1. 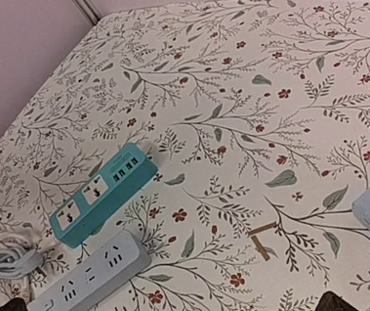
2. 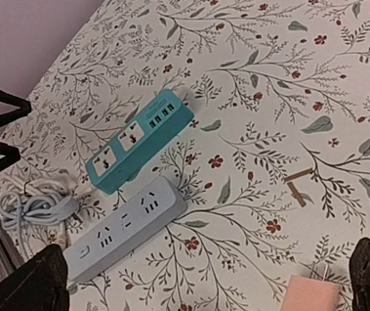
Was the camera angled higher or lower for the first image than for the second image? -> higher
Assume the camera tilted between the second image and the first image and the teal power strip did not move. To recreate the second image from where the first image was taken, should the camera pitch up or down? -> down
